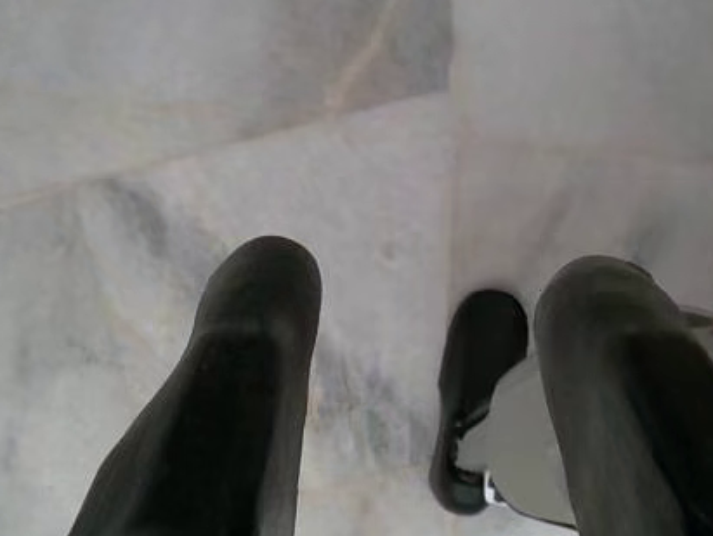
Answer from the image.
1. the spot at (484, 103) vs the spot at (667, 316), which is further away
the spot at (484, 103)
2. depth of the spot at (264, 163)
650 millimeters
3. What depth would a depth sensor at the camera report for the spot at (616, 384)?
76 millimeters
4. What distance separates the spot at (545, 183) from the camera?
633 millimeters
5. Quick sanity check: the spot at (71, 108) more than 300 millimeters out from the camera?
yes
